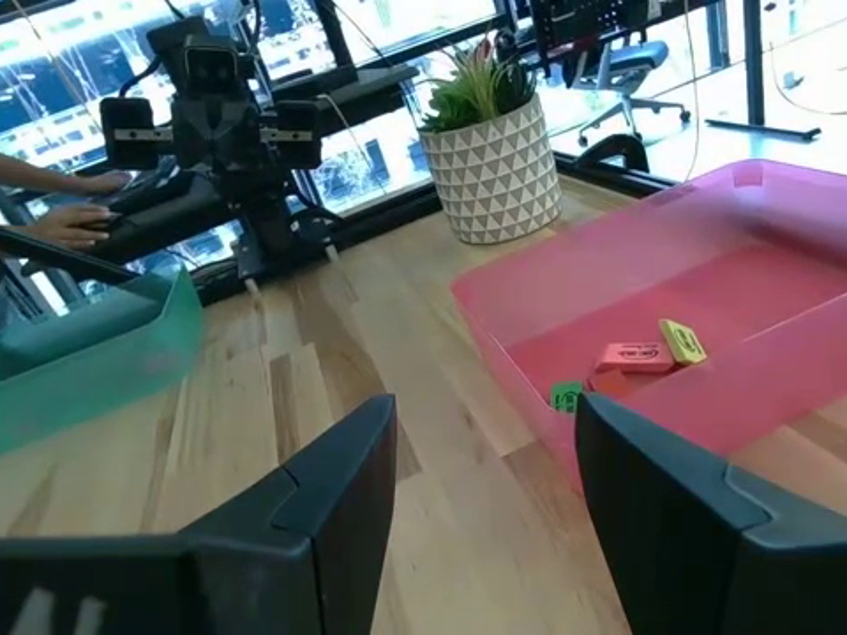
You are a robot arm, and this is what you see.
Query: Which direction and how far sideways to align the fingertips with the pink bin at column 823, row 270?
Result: About 0.254 m right.
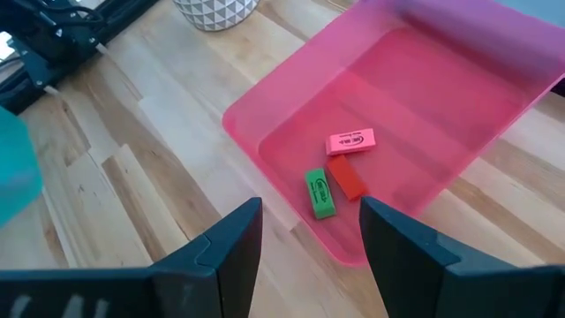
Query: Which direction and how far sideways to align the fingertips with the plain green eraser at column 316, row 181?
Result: About 0.018 m right.
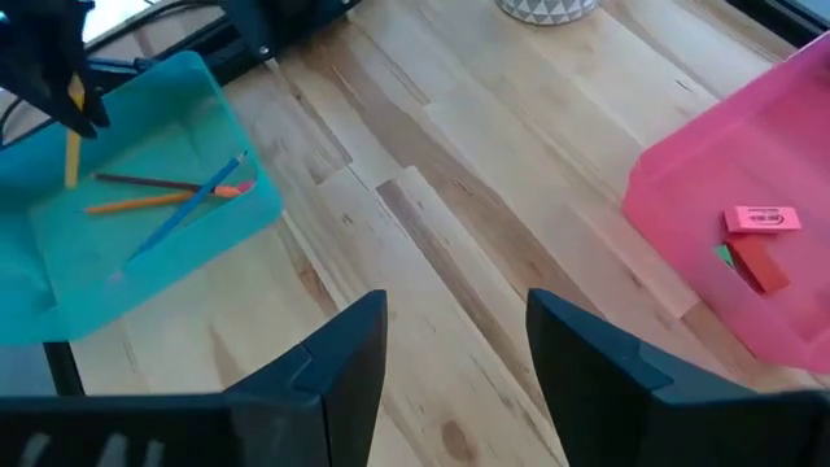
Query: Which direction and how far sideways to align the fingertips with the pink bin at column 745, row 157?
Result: About 0.275 m right.
